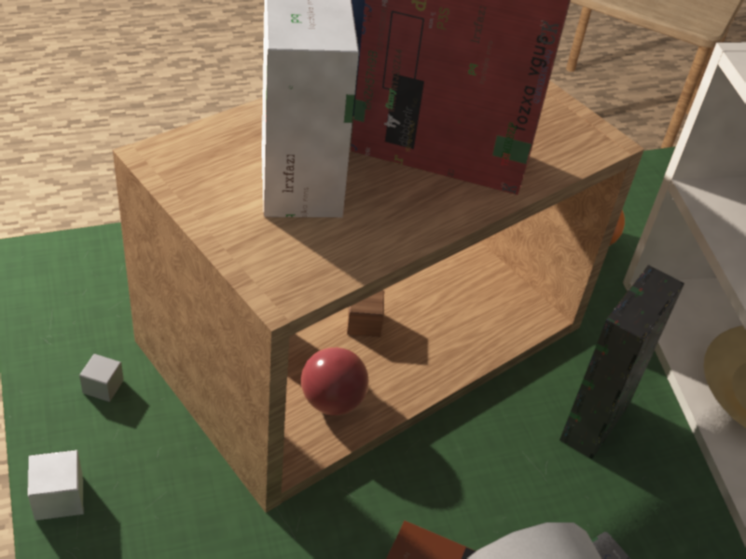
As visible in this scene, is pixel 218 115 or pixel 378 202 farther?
pixel 218 115

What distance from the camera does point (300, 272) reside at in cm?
79.9

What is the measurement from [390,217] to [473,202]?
0.08 metres

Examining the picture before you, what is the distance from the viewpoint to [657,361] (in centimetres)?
111.3

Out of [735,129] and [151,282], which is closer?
[151,282]

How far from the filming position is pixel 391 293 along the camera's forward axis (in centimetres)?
112.5

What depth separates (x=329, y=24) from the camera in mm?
752

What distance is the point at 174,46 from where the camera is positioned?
295.5cm

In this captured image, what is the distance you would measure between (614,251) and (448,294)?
24.1 centimetres

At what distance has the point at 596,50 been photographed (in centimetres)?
315.3

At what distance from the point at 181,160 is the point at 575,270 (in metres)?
0.44

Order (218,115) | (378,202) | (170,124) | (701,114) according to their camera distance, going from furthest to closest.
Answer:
(170,124), (701,114), (218,115), (378,202)

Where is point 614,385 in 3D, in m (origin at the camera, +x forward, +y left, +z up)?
(0.932, -0.225, -0.098)

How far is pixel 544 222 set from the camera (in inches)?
42.86

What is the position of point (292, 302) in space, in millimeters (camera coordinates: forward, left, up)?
(775, 62, -18)

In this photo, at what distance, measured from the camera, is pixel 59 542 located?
89.6cm

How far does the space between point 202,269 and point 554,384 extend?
43.9cm
